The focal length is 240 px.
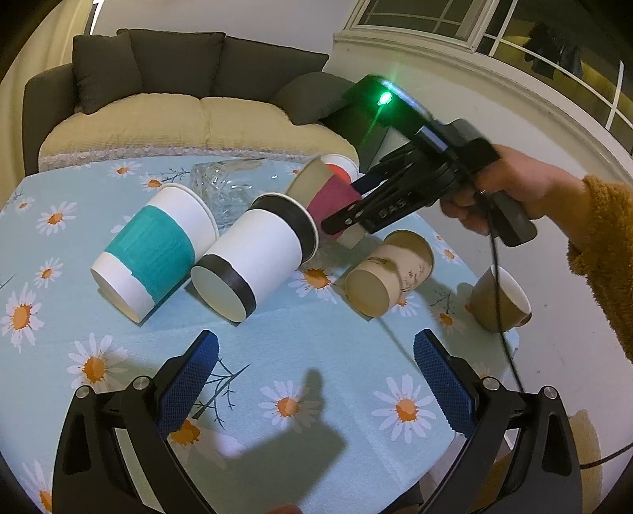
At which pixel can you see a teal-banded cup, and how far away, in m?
[154, 253], 0.133 m

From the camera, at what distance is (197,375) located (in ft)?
0.279

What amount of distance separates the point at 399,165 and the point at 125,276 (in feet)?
0.859

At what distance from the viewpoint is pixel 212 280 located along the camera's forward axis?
151 mm

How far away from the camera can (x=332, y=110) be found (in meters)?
0.845

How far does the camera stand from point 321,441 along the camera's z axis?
136 mm

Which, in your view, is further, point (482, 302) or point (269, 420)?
point (482, 302)

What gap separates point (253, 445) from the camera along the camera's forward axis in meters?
0.119

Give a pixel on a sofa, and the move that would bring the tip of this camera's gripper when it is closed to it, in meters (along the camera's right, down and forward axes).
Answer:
(190, 115), offset (-0.400, -0.503, 0.453)

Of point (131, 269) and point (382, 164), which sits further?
point (382, 164)

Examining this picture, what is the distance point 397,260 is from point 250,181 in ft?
0.536

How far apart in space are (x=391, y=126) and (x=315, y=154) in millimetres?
679

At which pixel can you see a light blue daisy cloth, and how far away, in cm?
(316,395), 16.2 cm

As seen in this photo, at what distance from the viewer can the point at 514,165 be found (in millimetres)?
133

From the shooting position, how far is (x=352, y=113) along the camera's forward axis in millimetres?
860

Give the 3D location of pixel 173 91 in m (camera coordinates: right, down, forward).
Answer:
(-0.620, -0.745, 0.710)

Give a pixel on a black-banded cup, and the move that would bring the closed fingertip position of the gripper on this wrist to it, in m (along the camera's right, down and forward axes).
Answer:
(253, 265), offset (-0.043, -0.035, 0.029)

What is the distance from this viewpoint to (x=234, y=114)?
0.692 m

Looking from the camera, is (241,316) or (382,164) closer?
(241,316)

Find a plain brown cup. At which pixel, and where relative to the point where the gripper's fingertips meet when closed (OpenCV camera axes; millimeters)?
[388, 272], offset (63, -28, 82)

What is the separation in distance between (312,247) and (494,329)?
0.296m

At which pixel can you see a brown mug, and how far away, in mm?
[486, 303], 284 mm

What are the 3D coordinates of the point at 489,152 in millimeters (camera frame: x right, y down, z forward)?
(123, -80, 130)
